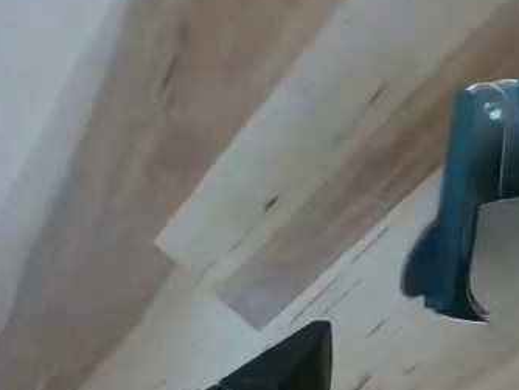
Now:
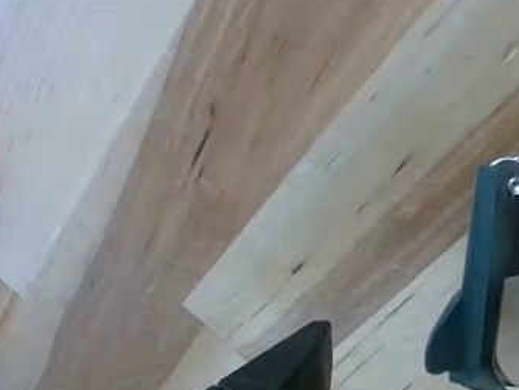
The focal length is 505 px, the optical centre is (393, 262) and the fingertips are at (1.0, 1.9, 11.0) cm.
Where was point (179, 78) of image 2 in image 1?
[144, 1]
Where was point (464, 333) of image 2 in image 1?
[438, 263]
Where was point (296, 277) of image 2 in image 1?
[270, 212]
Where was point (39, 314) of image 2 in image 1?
[2, 256]
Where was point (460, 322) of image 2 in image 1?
[435, 251]
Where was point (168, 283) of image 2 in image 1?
[138, 220]
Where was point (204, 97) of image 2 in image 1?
[172, 19]
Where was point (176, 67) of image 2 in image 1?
out of view
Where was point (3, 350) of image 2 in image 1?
out of view
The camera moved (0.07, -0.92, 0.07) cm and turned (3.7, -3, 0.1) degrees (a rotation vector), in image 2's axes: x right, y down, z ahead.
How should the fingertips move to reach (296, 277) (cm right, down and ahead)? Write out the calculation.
In image 1: (270, 212)
Lens distortion: small
With the camera's turn undone = (270, 212) rotated by (-3.7, 3, -0.1) degrees = (298, 245)
Disparity in y = 245 − 277 = -32 px
Pixels from centre = 245 − 262 = -17 px
Depth = (focal length × move down − pixels from centre × move ahead) / disparity = (505 × (-0.92) − (-17) × 0.07) / (-32) = (-464.6 − (-1.19)) / (-32) = -463.41 / (-32) = 14.5 cm
Right of the camera = (x − centre x) × depth / focal length = (296 − 393) × 14.5 / 505 = -2.8 cm
Down from the camera = (y − centre y) × depth / focal length = (277 − 262) × 14.5 / 505 = 0.4 cm
Offset = (right, down, depth) − fingertips = (-2.8, 0.4, 14.5) − (1.0, 1.9, 11.0) = (-3.8, -1.5, 3.5) cm
Between the fingers? no
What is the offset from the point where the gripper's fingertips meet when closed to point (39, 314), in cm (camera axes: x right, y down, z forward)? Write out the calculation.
In image 1: (2, 256)
Lens distortion: small
With the camera's turn undone = (2, 256) rotated by (-3.7, 3, -0.1) degrees = (42, 289)
Disparity in y = 289 − 314 = -25 px
Pixels from centre = 289 − 262 = 27 px
Depth = (focal length × move down − pixels from centre × move ahead) / disparity = (505 × (-0.92) − 27 × 0.07) / (-25) = (-464.6 − 1.89) / (-25) = -466.49 / (-25) = 18.7 cm
Right of the camera ≈ -13.3 cm
Down from the camera ≈ 2.0 cm
Offset = (right, down, depth) − fingertips = (-13.3, 2.0, 18.7) − (1.0, 1.9, 11.0) = (-14.3, 0.1, 7.7) cm
Between the fingers? no
